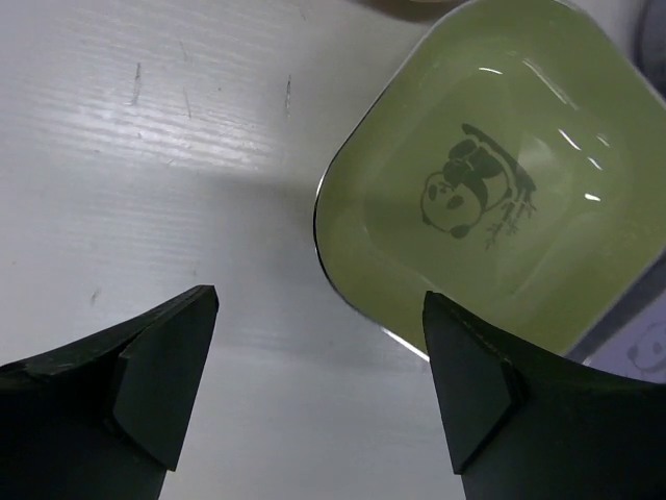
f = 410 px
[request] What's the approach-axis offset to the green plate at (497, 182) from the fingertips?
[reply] Approximately 6.9 centimetres
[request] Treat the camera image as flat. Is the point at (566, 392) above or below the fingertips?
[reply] Below
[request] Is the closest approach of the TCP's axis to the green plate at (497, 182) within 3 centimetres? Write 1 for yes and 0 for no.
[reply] 0
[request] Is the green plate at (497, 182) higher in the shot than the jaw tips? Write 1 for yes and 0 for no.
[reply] 1
